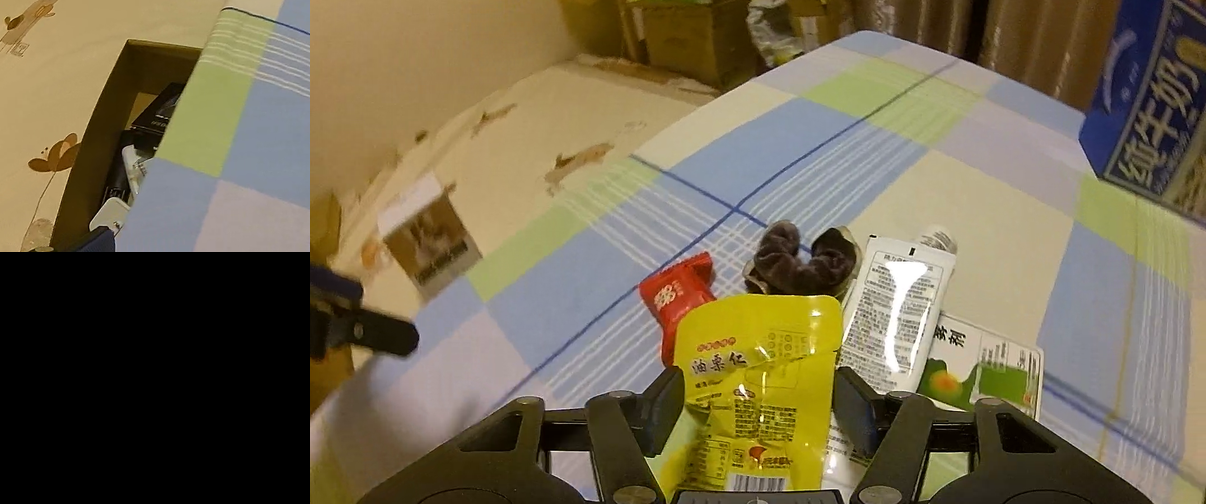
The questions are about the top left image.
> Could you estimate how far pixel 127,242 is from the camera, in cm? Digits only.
21.2
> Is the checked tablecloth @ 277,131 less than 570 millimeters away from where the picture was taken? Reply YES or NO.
YES
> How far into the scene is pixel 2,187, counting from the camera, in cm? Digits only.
54.2
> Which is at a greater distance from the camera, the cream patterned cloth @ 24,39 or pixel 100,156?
cream patterned cloth @ 24,39
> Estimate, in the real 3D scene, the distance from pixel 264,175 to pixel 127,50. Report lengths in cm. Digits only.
33.4
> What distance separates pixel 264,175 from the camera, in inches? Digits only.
9.0
